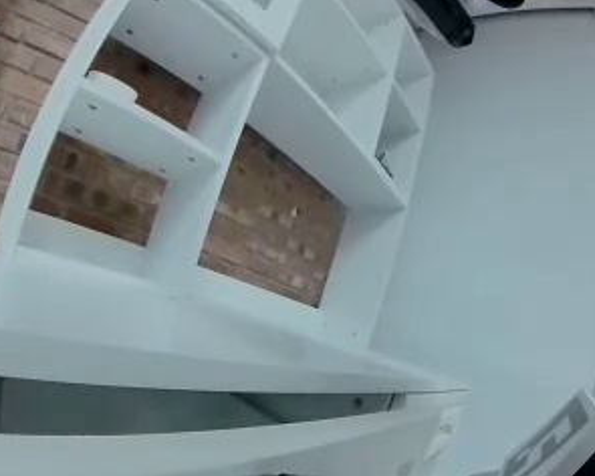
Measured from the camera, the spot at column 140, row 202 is 0.728 m away.
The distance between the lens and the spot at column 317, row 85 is 1.086 m.
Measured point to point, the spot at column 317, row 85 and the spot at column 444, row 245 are 0.788 m apart.
